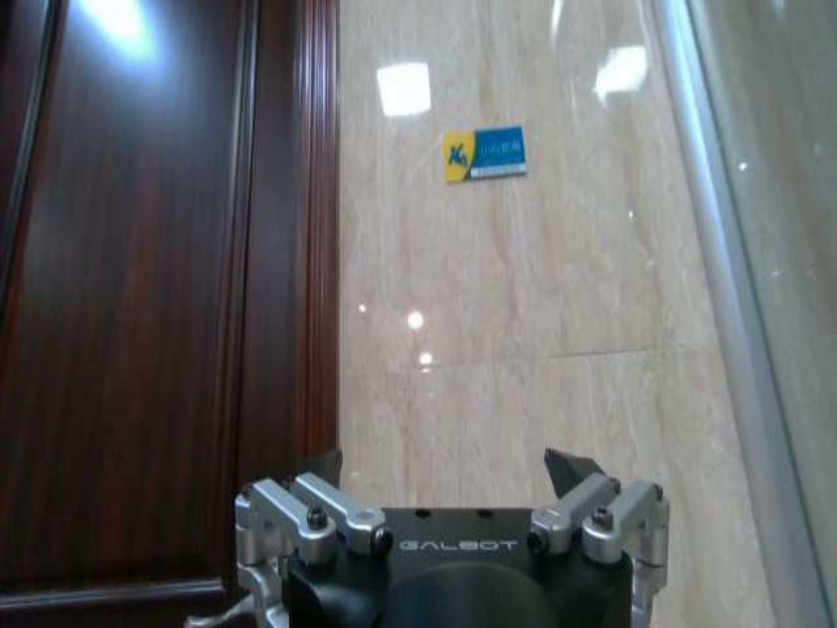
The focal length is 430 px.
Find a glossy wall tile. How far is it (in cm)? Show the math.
Location: (525, 314)
Edges: (340, 314), (710, 314)
Apparent span = 710 - 340 = 370 px
True span: about 57.7 cm
Depth = focal length * true span / apparent span = 430 * 57.7 / 370 = 67.1 cm
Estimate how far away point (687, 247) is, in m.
0.673
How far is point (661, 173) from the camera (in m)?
0.702
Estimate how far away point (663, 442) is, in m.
0.613
